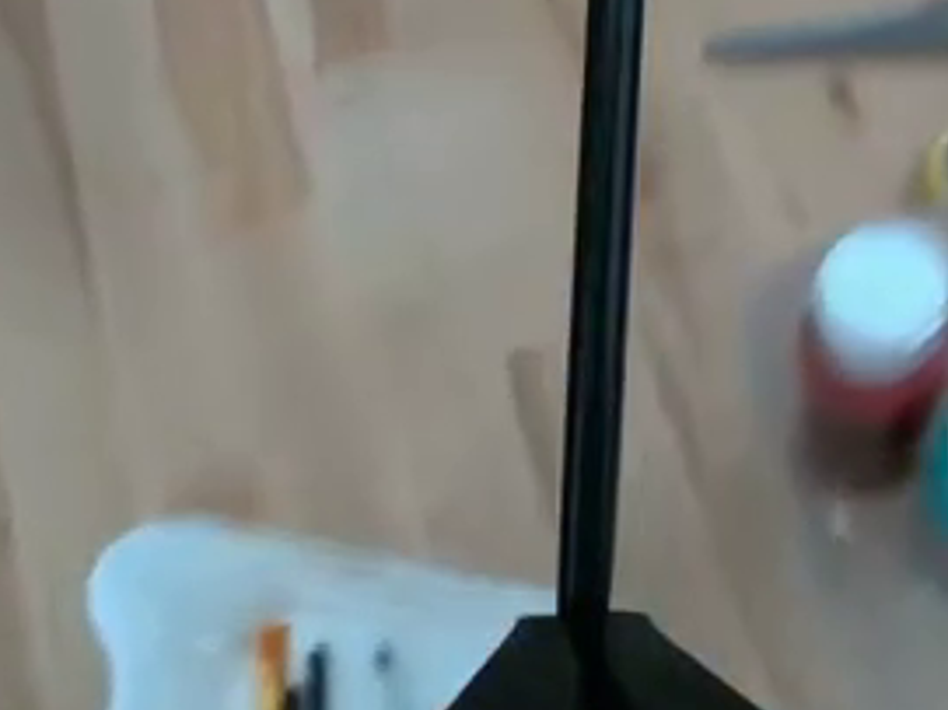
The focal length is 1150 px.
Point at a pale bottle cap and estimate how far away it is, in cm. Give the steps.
Pixel: (886, 285)
Endpoints: (885, 225), (885, 379)
Size in the image = 379 - 225 = 154 px
Real size ≈ 3.2 cm
Depth = focal length · real size / size in the image = 1150 · 3.2 / 154 = 23.9 cm
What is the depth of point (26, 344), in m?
0.410
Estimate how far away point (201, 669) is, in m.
0.331
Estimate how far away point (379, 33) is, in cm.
40.8
